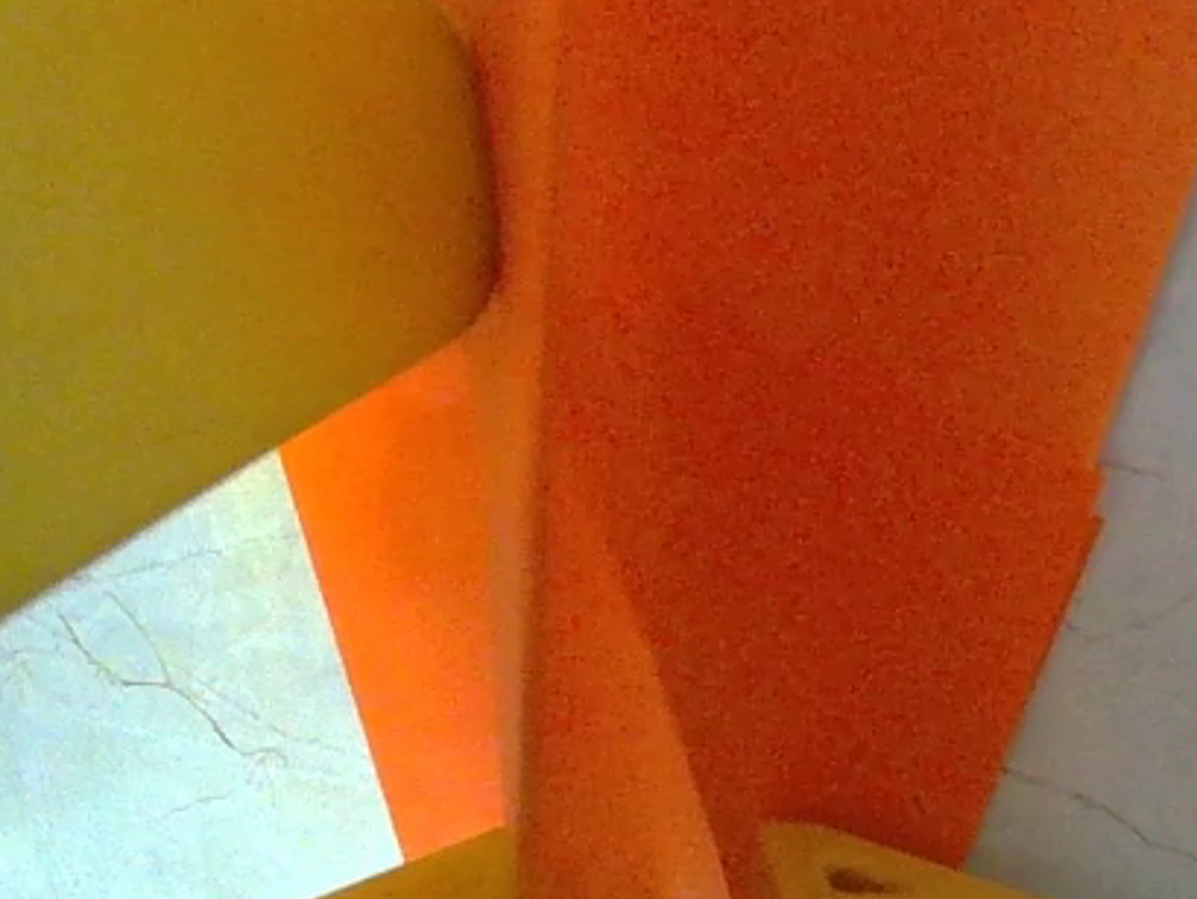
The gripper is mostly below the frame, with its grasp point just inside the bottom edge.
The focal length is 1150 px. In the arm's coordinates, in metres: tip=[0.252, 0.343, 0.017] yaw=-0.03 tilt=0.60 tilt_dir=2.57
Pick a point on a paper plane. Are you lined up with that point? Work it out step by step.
Paper plane: pixel (885, 276)
Spot straight below the gripper: (654, 889)
Gap right in the picture: about 0.020 m
Gap up in the picture: about 0.049 m
Picture right, in the arm's axes = (cos(yaw), sin(yaw)) = (cos(-0.03), sin(-0.03)) = (1.000, -0.030)
Picture up, in the arm's axes = (-sin(yaw), cos(yaw)) = (0.030, 1.000)
Move = gap right * picture right + gap up * picture up = 0.020 * (1.000, -0.030) + 0.049 * (0.030, 1.000) = (0.021, 0.048) m
Target = tip + move = (0.252, 0.343) + (0.021, 0.048) = (0.273, 0.391) m
Length of the move = sqrt(0.021^2 + 0.048^2) = 0.052 m
Lined up (within 0.02 m)? 0.052 >= 0.02, so no
